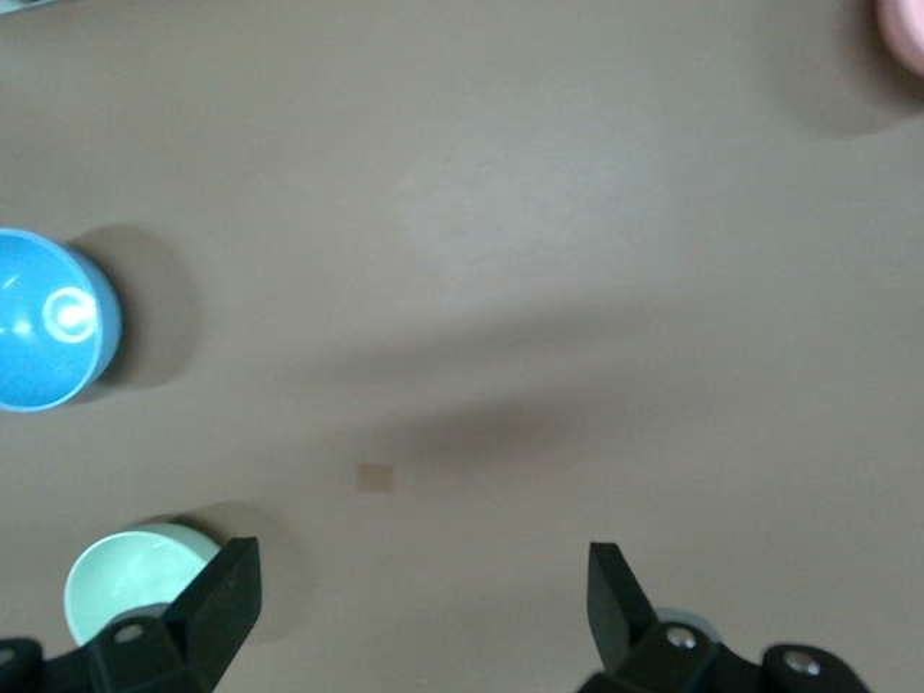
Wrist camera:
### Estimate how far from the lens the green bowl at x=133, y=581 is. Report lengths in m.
0.487 m

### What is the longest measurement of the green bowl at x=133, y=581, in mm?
132 mm

